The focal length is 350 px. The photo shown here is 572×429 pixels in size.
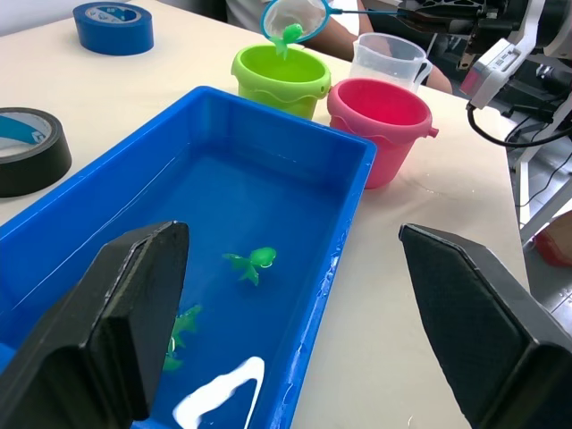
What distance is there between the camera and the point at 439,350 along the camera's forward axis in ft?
0.26

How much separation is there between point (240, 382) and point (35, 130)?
0.30 m

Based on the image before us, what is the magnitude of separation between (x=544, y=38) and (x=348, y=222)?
0.792 ft

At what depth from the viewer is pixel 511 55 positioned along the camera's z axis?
263 millimetres

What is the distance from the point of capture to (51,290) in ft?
0.76

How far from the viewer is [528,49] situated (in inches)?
10.58

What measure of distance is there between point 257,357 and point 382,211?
8.65 inches

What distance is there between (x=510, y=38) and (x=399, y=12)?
114 mm

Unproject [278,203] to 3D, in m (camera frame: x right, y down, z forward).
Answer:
(-0.007, -0.010, 0.342)

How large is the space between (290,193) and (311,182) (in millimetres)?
30

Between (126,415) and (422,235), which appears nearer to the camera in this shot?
(126,415)

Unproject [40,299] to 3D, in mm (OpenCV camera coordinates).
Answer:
(-158, 56, 224)

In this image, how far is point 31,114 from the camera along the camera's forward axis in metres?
0.33

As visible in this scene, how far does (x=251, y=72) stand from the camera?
1.224 feet

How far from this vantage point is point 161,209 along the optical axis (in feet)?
1.00

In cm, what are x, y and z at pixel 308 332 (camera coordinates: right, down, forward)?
(1.2, 6.2, 18.4)

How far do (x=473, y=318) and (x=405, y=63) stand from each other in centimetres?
47.0

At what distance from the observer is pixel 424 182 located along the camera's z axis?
1.432 feet

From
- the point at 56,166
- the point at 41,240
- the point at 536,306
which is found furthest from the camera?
the point at 56,166

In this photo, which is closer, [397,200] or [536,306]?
[536,306]

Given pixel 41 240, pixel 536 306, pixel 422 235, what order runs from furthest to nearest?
pixel 41 240 > pixel 422 235 > pixel 536 306

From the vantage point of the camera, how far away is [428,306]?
8.4 cm
